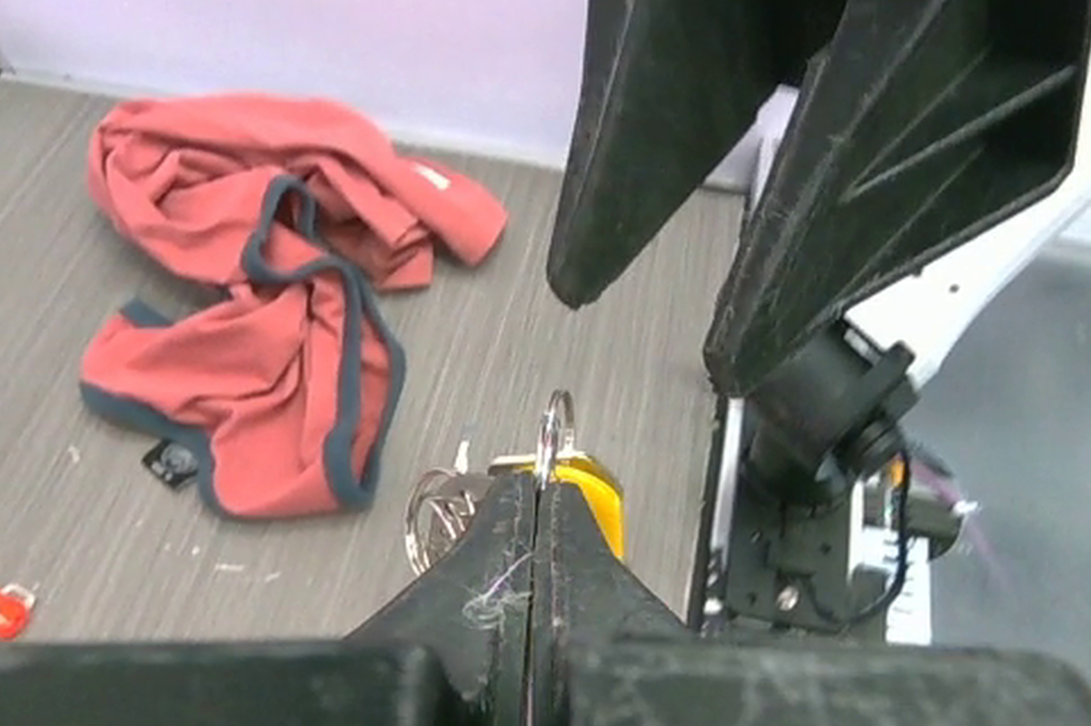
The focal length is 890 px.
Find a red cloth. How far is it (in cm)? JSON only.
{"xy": [277, 382], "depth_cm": 56.7}
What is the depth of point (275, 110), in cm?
63.9
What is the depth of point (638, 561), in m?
0.526
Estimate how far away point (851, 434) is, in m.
0.432
